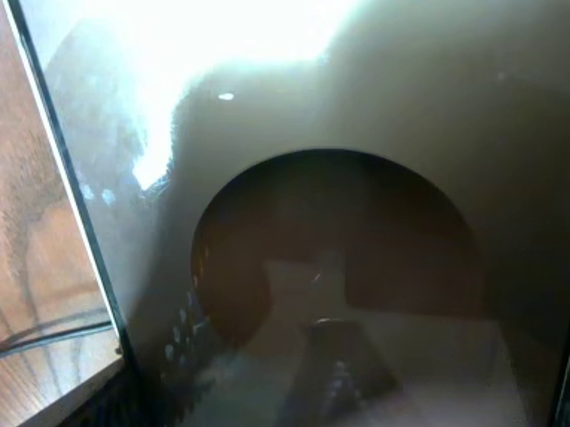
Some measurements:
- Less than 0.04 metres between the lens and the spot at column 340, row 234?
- no
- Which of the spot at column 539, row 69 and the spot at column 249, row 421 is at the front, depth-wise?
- the spot at column 539, row 69
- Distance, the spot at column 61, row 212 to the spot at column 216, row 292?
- 0.166 metres
